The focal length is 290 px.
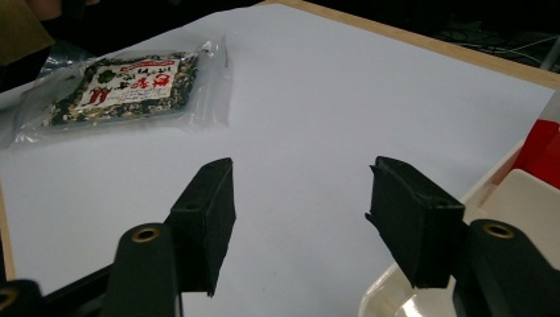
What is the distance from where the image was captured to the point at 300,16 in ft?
1.681

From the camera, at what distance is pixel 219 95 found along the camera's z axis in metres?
0.358

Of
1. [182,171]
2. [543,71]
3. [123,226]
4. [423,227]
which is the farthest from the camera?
[543,71]

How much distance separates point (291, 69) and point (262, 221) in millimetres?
235

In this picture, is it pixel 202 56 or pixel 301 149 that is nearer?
pixel 301 149

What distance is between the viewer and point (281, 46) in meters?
0.439

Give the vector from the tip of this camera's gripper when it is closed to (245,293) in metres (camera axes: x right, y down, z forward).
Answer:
(-0.033, 0.086, 0.084)

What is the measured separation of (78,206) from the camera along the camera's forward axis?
10.32 inches

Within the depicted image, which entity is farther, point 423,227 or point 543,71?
point 543,71

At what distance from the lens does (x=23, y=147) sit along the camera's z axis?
0.329m

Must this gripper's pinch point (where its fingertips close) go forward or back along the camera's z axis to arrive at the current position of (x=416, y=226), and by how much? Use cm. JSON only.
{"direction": "back", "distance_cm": 3.9}

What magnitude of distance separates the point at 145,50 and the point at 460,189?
1.488 feet

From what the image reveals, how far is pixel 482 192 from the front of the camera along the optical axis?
0.602 ft

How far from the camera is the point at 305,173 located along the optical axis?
0.263m

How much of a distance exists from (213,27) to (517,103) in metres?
0.464

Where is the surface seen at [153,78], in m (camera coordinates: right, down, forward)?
(-0.167, -0.106, 0.379)

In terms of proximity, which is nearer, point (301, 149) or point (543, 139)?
point (543, 139)

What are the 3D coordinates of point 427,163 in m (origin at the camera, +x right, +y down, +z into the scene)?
(0.134, 0.004, 0.259)

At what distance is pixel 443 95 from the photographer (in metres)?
0.322

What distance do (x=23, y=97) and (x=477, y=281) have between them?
52.8 centimetres

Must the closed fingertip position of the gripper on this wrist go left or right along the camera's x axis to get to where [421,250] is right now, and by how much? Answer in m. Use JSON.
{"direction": "right", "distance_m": 0.027}

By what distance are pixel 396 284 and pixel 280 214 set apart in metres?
0.103

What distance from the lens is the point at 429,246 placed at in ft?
0.235

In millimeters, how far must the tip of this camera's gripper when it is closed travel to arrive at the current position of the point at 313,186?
143

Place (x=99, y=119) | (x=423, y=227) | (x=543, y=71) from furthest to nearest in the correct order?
(x=543, y=71), (x=99, y=119), (x=423, y=227)

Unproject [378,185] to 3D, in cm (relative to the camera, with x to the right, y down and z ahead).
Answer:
(3.3, 0.9, 9.6)

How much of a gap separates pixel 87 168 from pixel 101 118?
72mm
